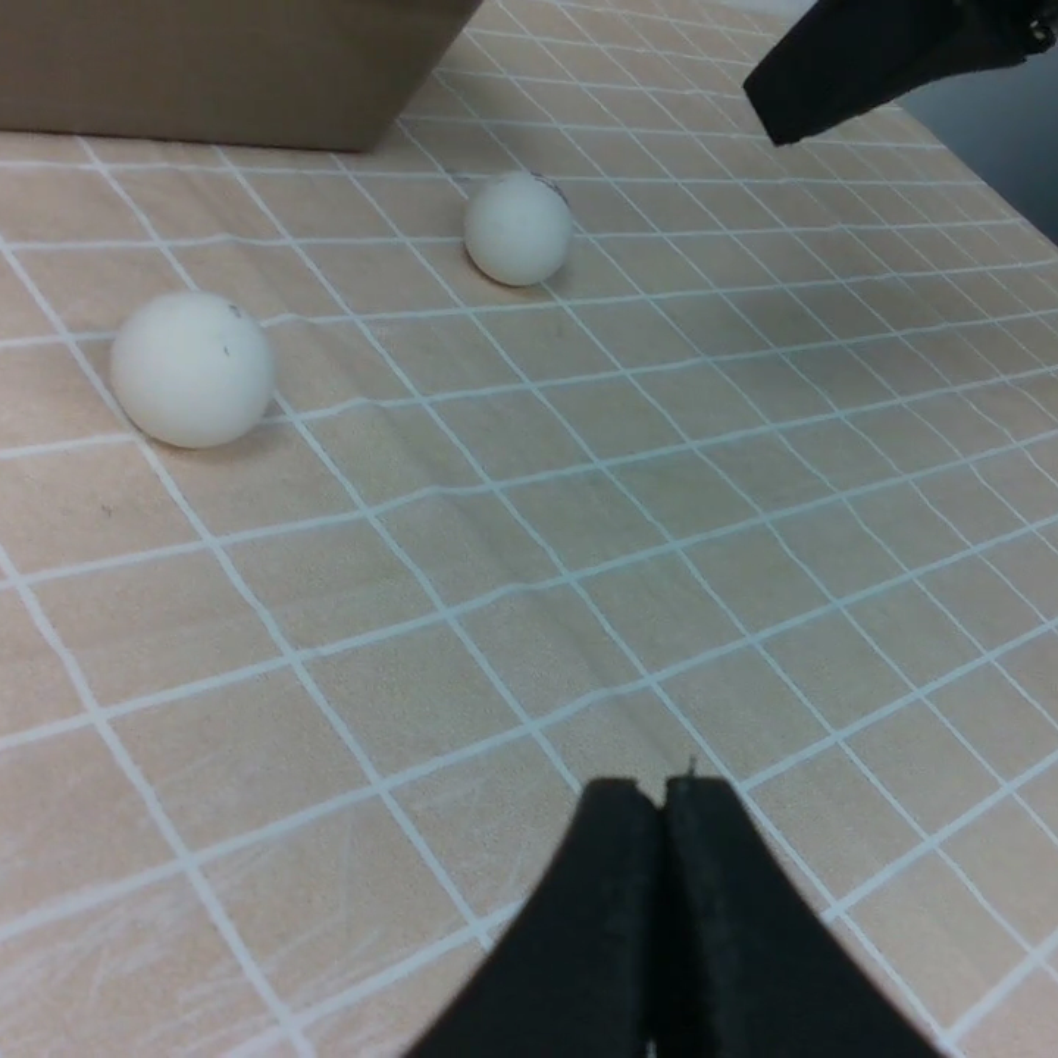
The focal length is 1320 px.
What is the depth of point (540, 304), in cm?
48.2
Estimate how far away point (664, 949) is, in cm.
9.6
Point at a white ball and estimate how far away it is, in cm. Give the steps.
Location: (194, 365)
Endpoints: (110, 369), (274, 369)
Apparent size = 274 - 110 = 164 px
True size ≈ 3.8 cm
Depth = focal length · true size / apparent size = 1320 · 3.8 / 164 = 30.6 cm
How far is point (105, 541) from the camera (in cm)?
30.9
